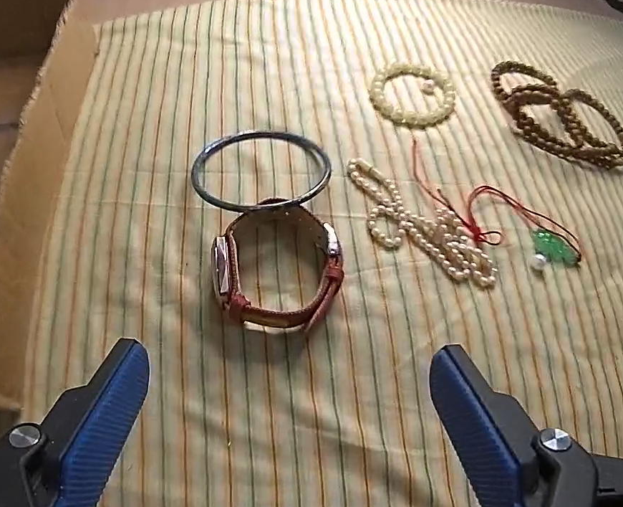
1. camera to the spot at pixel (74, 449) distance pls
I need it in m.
The range from the camera to the spot at pixel (74, 449) is 0.065 m.
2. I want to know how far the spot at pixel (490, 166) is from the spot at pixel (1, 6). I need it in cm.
From the spot at pixel (490, 166) to the spot at pixel (1, 6) it is 34.1 cm.
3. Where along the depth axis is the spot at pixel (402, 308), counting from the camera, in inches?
From where the picture was taken, the spot at pixel (402, 308) is about 7.9 in away.
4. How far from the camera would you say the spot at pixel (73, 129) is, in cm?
The range from the camera to the spot at pixel (73, 129) is 22.7 cm.
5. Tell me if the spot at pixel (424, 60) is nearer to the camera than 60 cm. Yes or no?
Yes.
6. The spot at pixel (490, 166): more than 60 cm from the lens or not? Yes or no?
No.
